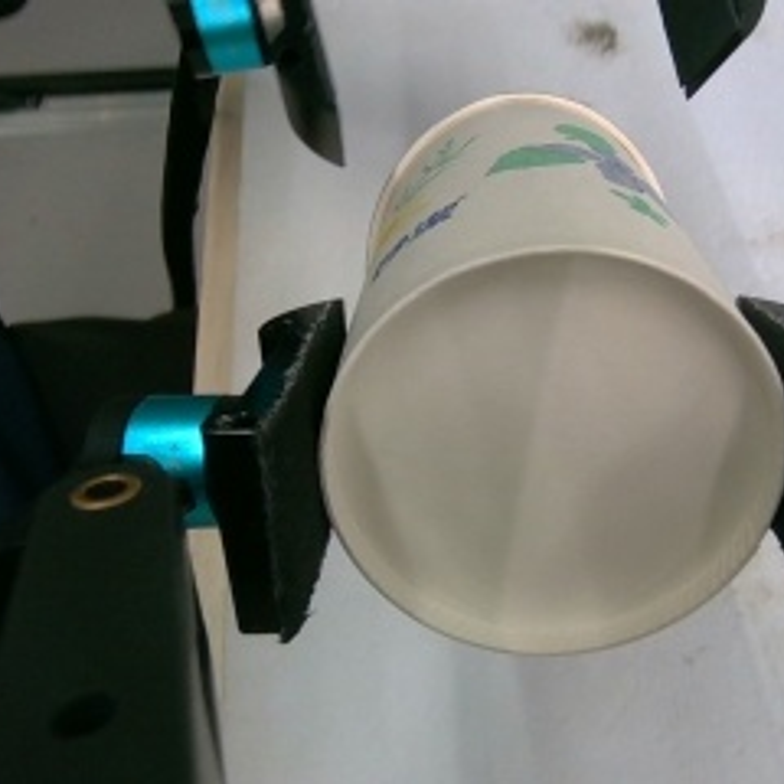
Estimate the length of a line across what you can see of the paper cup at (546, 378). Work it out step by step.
Real span ≈ 5.2 cm
Opposite edges: (330, 516), (710, 275)
Span in the image = √((710 - 330)² + (516 - 275)²) = 450 px
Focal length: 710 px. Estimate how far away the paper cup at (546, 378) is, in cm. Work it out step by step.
Depth = focal length · real span / span in the image = 710 · 5.2 / 450 = 8.2 cm
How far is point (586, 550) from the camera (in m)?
0.088
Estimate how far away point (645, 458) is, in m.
0.083
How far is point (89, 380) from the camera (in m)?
0.342
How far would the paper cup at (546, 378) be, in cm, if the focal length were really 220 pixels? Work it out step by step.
Depth = focal length · real span / span in the image = 220 · 5.2 / 450 = 2.5 cm
